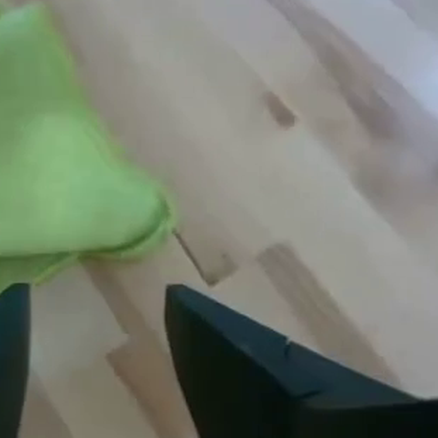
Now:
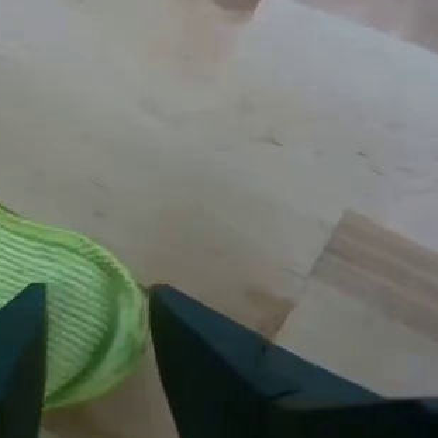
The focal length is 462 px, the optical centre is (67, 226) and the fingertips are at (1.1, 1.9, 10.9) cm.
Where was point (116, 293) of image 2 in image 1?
[165, 213]
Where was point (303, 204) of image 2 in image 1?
[267, 226]
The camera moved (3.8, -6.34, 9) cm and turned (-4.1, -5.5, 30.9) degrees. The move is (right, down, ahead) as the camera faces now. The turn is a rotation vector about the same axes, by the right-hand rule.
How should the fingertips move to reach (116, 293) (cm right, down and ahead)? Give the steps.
Match in image 1: (165, 213)
Lens distortion: small
Without the rotation = (165, 213) rotated by (4.1, 5.5, -30.9) degrees = (181, 119)
Disparity in y = 119 - 293 = -174 px
Pixels from centre = 119 - 226 = -107 px
Depth = (focal length * move down - pixels from centre * move ahead) / disparity = (462 * (-6.34) - (-107) * 9) / (-174) = (-2929.08 - (-963)) / (-174) = -1966.08 / (-174) = 11.3 cm
Right of the camera = (x - centre x) * depth / focal length = (116 - 67) * 11.3 / 462 = 1.2 cm
Down from the camera = (y - centre y) * depth / focal length = (293 - 226) * 11.3 / 462 = 1.6 cm
Offset = (right, down, depth) - fingertips = (1.2, 1.6, 11.3) - (1.1, 1.9, 10.9) = (0.1, -0.3, 0.4) cm
Would closing now pinch that exact spot? yes
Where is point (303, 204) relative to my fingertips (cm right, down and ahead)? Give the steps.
Match in image 1: (267, 226)
Lens distortion: small
Without the rotation = (267, 226) rotated by (4.1, 5.5, -30.9) degrees = (283, 73)
Disparity in y = 73 - 204 = -131 px
Pixels from centre = 73 - 226 = -153 px
Depth = (focal length * move down - pixels from centre * move ahead) / disparity = (462 * (-6.34) - (-153) * 9) / (-131) = (-2929.08 - (-1377)) / (-131) = -1552.08 / (-131) = 11.8 cm
Right of the camera = (x - centre x) * depth / focal length = (303 - 67) * 11.8 / 462 = 6.0 cm
Down from the camera = (y - centre y) * depth / focal length = (204 - 226) * 11.8 / 462 = -0.6 cm
Offset = (right, down, depth) - fingertips = (6.0, -0.6, 11.8) - (1.1, 1.9, 10.9) = (4.9, -2.5, 0.9) cm
Would closing now pinch that exact spot? no
